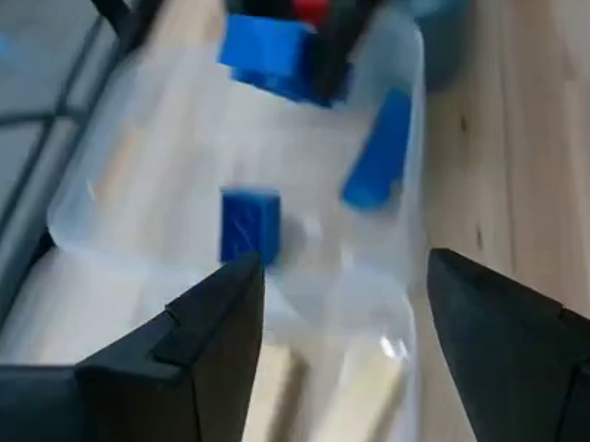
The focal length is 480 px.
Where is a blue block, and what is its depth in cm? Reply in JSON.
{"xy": [249, 205], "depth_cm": 27.7}
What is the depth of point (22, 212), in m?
1.809
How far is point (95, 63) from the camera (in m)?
2.178
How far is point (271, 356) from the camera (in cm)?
24.5
